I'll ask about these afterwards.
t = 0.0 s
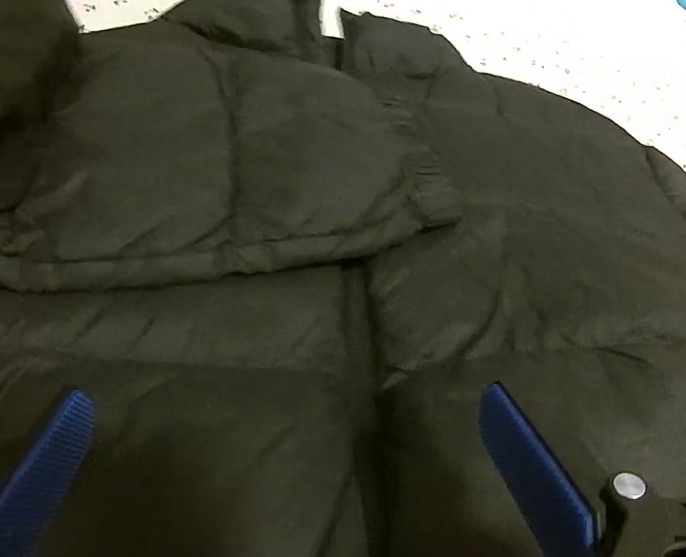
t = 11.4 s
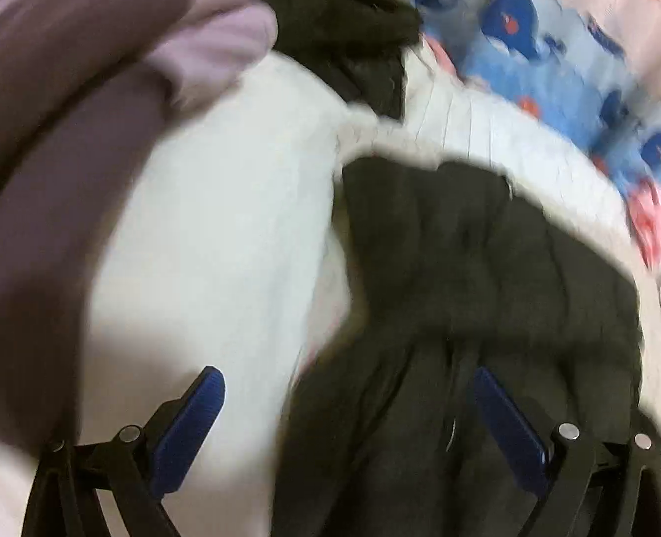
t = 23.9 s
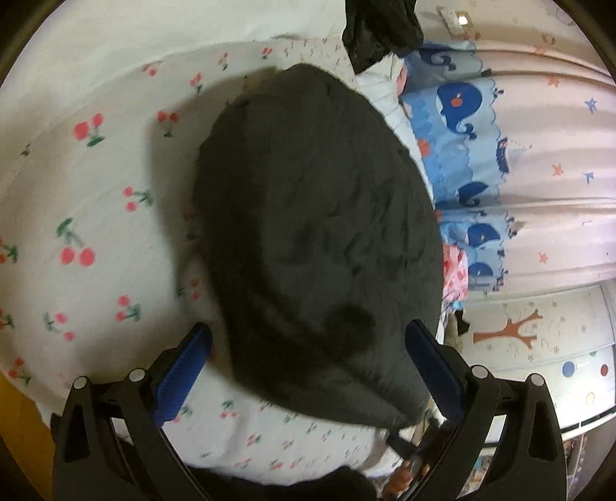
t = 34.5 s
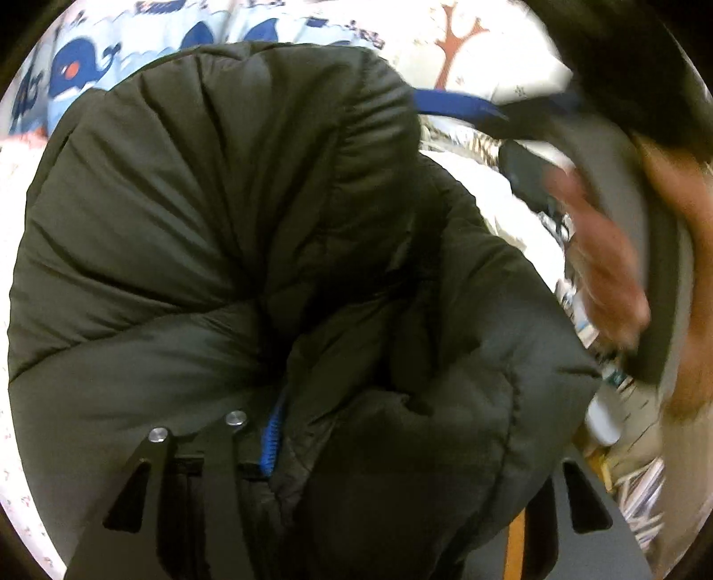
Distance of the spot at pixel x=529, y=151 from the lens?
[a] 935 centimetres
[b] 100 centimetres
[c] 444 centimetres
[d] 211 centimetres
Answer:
b
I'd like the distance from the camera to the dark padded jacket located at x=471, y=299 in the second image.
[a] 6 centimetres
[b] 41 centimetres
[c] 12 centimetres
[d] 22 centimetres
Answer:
d
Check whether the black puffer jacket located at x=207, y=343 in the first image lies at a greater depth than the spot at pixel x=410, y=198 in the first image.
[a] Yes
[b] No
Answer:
b
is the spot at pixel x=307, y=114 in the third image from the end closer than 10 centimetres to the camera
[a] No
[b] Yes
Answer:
a
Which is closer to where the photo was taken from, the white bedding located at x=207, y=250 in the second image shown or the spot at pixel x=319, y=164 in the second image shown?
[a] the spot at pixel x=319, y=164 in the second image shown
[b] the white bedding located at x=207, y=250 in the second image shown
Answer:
b
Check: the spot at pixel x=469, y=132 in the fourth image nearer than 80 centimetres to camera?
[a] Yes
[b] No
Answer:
b
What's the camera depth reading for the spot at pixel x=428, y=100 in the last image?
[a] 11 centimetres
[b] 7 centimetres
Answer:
a
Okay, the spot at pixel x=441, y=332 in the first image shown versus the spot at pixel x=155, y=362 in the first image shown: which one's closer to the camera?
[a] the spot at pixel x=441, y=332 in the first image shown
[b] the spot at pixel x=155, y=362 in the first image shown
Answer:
b
